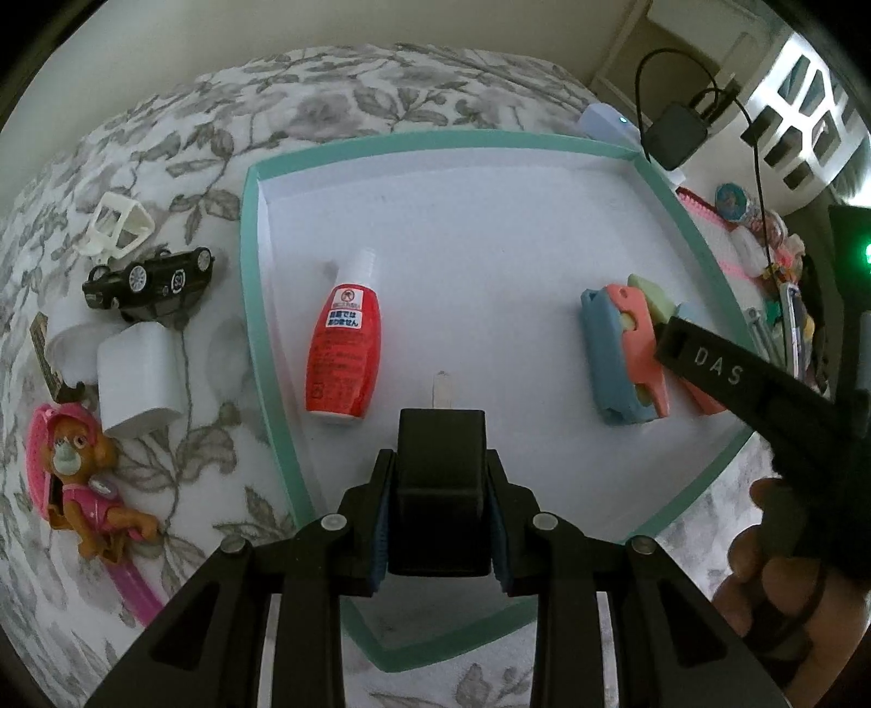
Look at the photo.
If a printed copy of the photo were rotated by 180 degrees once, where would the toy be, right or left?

Right

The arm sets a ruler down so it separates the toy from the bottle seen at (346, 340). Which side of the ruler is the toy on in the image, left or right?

Left

